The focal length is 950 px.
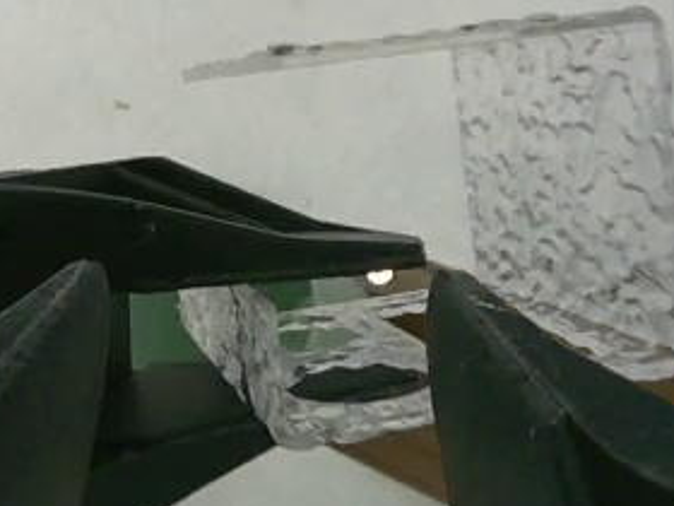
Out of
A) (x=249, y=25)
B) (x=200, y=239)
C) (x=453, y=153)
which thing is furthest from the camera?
(x=249, y=25)

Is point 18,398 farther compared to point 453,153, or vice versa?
point 453,153

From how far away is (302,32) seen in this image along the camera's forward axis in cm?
54.2

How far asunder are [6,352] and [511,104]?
19.6cm

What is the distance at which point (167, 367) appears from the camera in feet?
0.82

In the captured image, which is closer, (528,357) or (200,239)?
(528,357)

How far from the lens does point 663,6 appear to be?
47.0 centimetres

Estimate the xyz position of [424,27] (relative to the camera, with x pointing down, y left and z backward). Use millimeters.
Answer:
(-123, -48, -514)

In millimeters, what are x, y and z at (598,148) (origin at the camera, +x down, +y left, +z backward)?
(-27, -65, -240)

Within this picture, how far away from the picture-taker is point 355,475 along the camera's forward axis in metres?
0.48

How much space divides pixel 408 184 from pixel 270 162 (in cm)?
8.3

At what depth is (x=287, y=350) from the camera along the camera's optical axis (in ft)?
0.73

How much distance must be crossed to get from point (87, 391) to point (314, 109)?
16.09 inches

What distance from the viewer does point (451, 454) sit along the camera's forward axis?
132mm

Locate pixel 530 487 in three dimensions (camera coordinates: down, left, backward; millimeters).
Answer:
(22, -18, -92)

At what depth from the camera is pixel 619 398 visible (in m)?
0.10

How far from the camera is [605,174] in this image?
0.786 ft

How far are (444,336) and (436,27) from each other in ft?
1.32

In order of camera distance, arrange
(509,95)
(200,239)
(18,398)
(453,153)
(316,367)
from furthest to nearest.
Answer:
1. (453,153)
2. (509,95)
3. (316,367)
4. (200,239)
5. (18,398)

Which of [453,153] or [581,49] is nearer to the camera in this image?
[581,49]

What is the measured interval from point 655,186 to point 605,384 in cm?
13.7

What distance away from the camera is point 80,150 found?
23.00 inches
